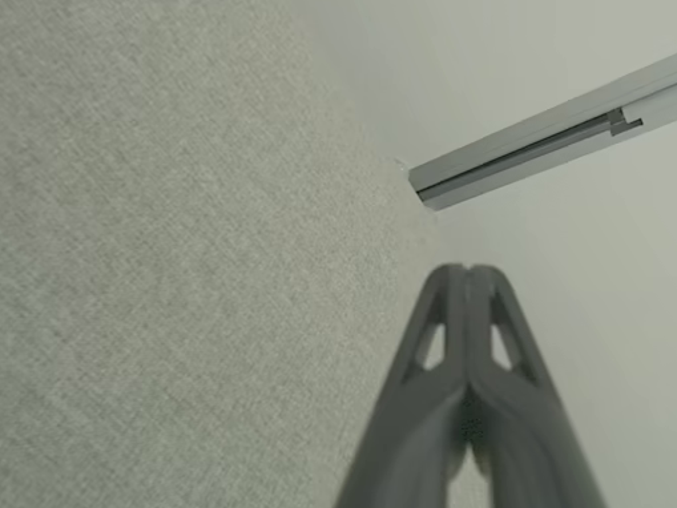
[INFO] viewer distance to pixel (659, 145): 66.0 centimetres.
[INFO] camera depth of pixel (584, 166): 70.4 centimetres.
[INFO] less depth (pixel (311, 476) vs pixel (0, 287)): Pixel (0, 287).
